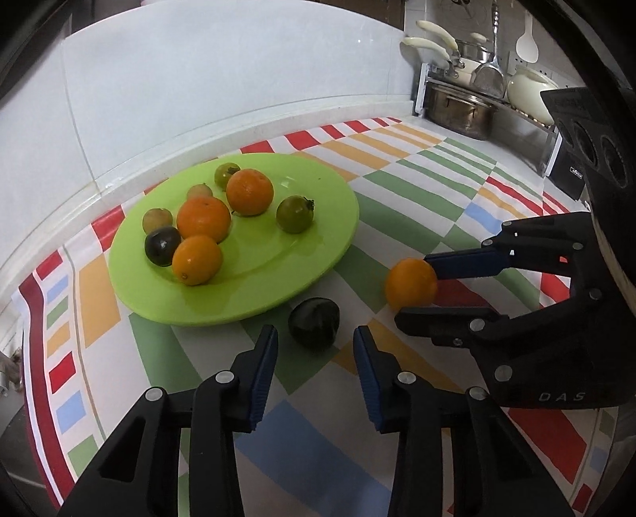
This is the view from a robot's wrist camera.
### In the camera view, does sliding the green fruit seen at 294,214 toward the tan round fruit seen at 158,218 mean moving it right or left?
[1] right [2] left
2

### When the dark fruit seen at 159,245 is dragged toward the photo's centre, which side of it leads, right or left?
[1] right [2] left
1

### From the camera, which is not to the left of the other, the green fruit seen at 294,214 or the dark fruit seen at 159,245?
[1] the dark fruit [2] the green fruit
2

### Which image direction, right or left, takes a centred tool away from the tan round fruit seen at 158,218?
[1] right [2] left
1

